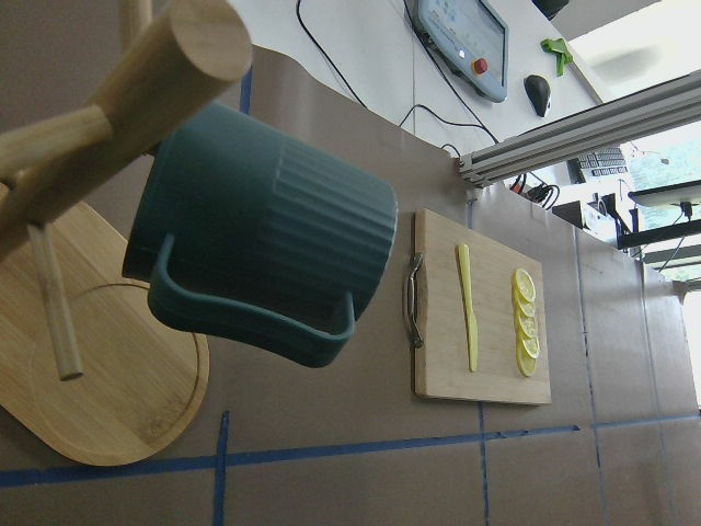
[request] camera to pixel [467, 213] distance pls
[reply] 76.3 cm from the camera.
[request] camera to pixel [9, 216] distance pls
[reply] 24.8 cm from the camera.
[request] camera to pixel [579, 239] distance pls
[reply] 107.1 cm from the camera.
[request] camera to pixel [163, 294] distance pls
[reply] 16.9 cm from the camera.
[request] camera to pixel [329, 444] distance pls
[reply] 50.7 cm from the camera.
